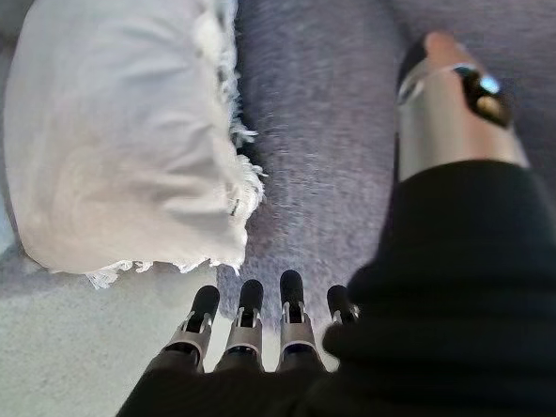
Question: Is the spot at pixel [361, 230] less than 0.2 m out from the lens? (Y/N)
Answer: N

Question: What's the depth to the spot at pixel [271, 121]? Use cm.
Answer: About 28 cm

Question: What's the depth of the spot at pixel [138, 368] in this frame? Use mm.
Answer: About 463 mm

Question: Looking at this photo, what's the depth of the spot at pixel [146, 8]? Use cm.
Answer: About 21 cm

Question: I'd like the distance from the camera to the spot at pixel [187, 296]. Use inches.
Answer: About 21 in

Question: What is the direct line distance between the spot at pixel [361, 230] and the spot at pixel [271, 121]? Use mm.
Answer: About 153 mm

